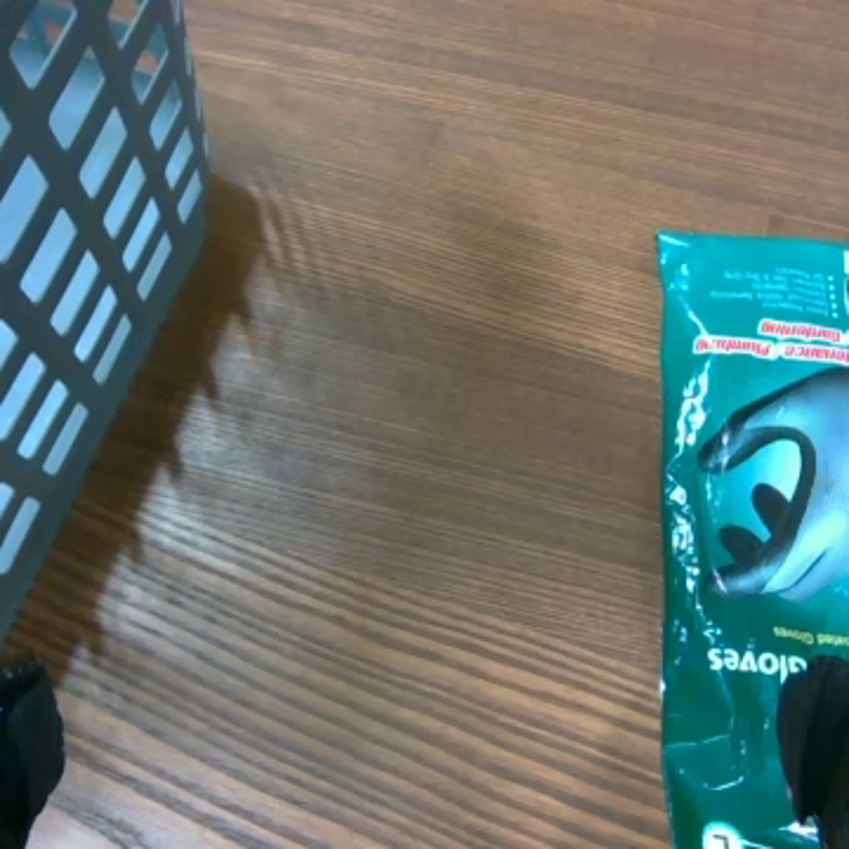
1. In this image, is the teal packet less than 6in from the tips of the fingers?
no
